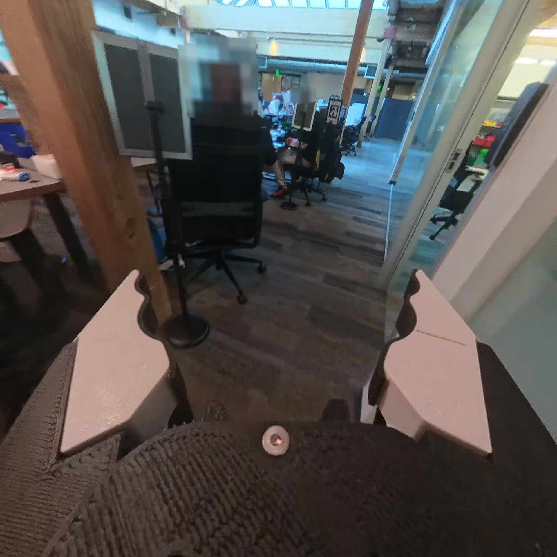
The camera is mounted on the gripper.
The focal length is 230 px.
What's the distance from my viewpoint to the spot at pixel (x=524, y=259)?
0.47 m.
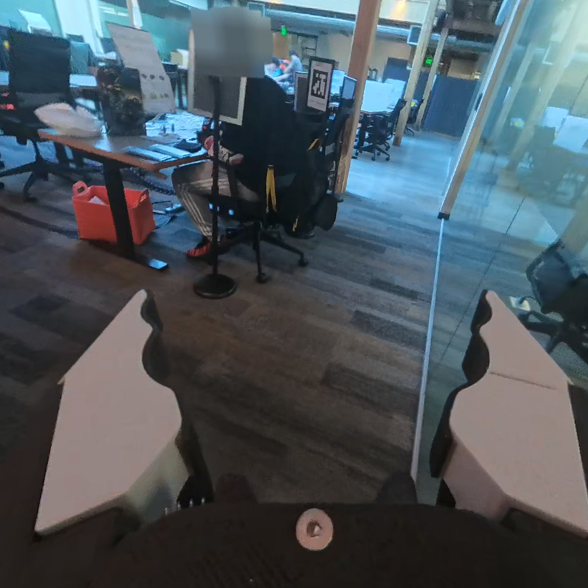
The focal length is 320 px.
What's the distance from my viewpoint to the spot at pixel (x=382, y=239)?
2.93 m.
